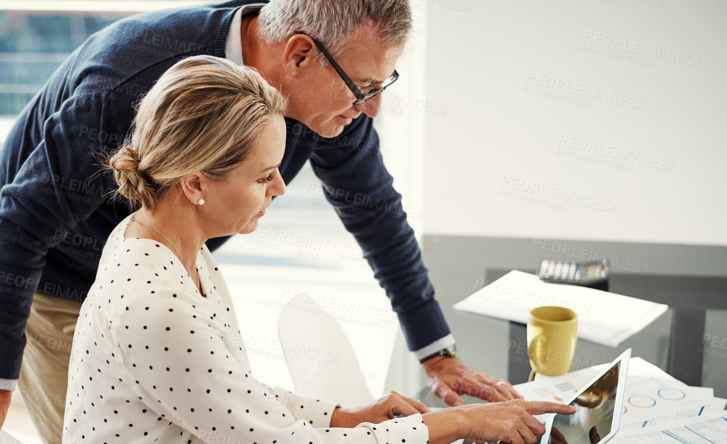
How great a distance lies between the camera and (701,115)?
8.49 ft

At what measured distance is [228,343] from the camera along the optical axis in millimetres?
1069

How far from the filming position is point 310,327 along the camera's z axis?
62.1 inches

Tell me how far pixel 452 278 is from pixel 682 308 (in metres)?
0.53

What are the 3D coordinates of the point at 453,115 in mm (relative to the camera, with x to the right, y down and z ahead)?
(323, -384, 2720)

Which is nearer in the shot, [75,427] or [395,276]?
[75,427]

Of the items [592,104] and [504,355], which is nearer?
[504,355]

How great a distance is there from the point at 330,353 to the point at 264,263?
82.2 inches

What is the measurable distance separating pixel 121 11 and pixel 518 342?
2.36 metres

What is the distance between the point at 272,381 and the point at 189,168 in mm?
2159

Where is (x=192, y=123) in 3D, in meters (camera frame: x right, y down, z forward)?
(-0.23, -0.13, 1.00)

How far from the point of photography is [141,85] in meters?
1.28

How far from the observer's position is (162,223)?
108 centimetres

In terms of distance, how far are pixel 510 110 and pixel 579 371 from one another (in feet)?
4.65

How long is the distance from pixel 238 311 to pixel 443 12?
5.52ft

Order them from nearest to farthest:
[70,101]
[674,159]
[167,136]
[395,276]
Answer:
[167,136]
[70,101]
[395,276]
[674,159]

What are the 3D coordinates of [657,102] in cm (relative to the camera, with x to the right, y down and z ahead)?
(100, -41, 260)

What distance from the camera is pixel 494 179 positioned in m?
2.75

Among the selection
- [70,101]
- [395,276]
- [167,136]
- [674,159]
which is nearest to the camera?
[167,136]

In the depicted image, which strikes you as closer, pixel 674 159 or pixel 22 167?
pixel 22 167

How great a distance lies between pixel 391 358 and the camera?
1566 mm

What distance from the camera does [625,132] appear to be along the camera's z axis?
2.64 m

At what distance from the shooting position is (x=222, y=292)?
4.19 ft
